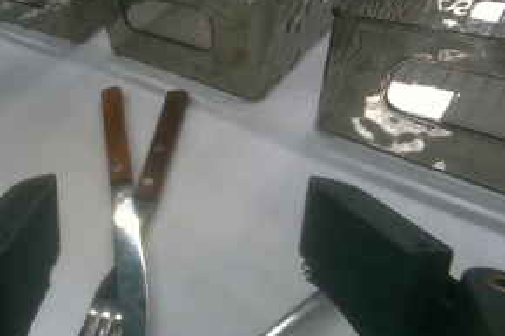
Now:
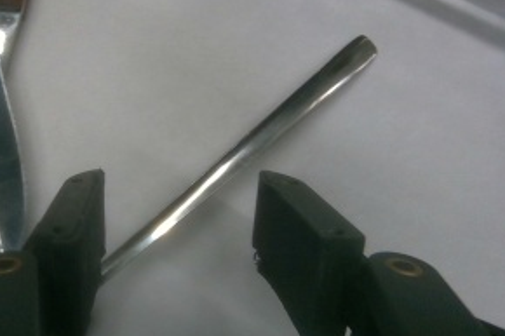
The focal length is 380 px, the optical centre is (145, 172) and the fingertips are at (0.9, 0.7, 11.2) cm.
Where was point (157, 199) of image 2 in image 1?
out of view
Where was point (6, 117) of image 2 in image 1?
[139, 267]
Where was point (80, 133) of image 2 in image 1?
[189, 283]
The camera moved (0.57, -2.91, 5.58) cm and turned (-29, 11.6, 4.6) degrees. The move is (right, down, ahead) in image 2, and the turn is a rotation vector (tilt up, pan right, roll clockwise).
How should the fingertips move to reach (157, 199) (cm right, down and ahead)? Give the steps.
Same point in image 1: out of view, so can't triangulate
Depth by eye ≈ 12.9 cm
Right of the camera = (x − centre x) × depth / focal length = (157 − 145) × 12.9 / 380 = 0.4 cm
Down from the camera = (y − centre y) × depth / focal length = (199 − 172) × 12.9 / 380 = 0.9 cm
From the fingertips = (right, down, depth) − fingertips = (0.4, 0.9, 12.9) − (0.9, 0.7, 11.2) = (-0.5, 0.2, 1.7) cm
Between the fingers? no
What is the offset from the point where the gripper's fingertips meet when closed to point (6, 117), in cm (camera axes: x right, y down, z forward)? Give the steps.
Same point in image 1: (139, 267)
Lens distortion: small
With the camera's turn undone = (139, 267) rotated by (29, -11.6, -4.6) degrees = (59, 73)
Shift in x = 59 − 6 = 53 px
Pixels from centre = 59 − 145 = -86 px
Depth = (focal length × move right − pixels from centre × move ahead) / shift = (380 × 0.57 − (-86) × 5.58) / 53 = (216.6 − (-479.88)) / 53 = 696.48 / 53 = 13.1 cm
Right of the camera = (x − centre x) × depth / focal length = (6 − 145) × 13.1 / 380 = -4.8 cm
Down from the camera = (y − centre y) × depth / focal length = (117 − 172) × 13.1 / 380 = -1.9 cm
From the fingertips = (right, down, depth) − fingertips = (-4.8, -1.9, 13.1) − (0.9, 0.7, 11.2) = (-5.7, -2.6, 1.9) cm
Between the fingers? no
